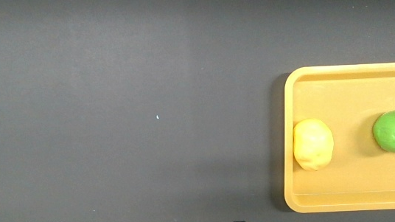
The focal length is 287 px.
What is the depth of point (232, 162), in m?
0.541
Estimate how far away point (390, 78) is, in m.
0.518
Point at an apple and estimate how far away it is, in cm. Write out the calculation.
Pixel: (388, 131)
Edges: (387, 112), (387, 150)
Span in the image = 150 - 112 = 38 px
Actual span ≈ 6.9 cm
Distance from the camera = focal length * actual span / span in the image = 287 * 6.9 / 38 = 52.1 cm
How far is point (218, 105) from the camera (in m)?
0.530
